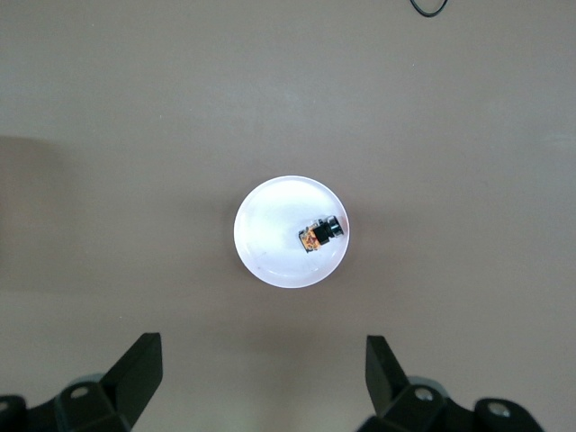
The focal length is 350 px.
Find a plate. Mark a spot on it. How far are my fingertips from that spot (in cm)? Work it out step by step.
Where the fingertips would meet: pixel (267, 344), depth ≈ 16.4 cm
Plate: pixel (286, 202), depth ≈ 56.5 cm
Forward = object depth - fingertip depth = 56.5 - 16.4 = 40.1 cm
Right of the fingertips ≈ 0.5 cm
Down from the fingertips ≈ -8.3 cm
Total distance = √(forward² + right² + down²) = √(40.1² + 0.5² + (-8.3)²) = 41.0 cm
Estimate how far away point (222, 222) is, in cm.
57.4
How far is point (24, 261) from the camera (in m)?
0.585
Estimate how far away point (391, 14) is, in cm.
52.4
